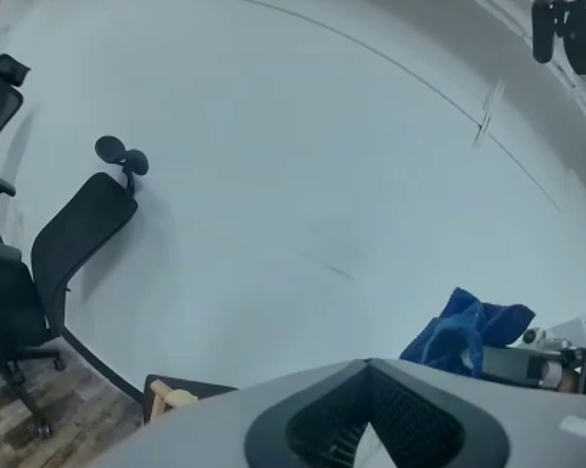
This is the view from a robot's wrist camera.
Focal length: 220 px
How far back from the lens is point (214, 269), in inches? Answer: 36.0 inches
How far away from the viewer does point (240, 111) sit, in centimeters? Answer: 96.5 centimeters
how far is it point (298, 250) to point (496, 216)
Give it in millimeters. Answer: 1012 millimeters
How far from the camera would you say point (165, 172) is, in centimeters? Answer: 97.6 centimeters
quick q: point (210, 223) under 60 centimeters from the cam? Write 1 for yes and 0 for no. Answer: 0
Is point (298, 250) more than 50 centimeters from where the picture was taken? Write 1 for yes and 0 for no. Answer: 1
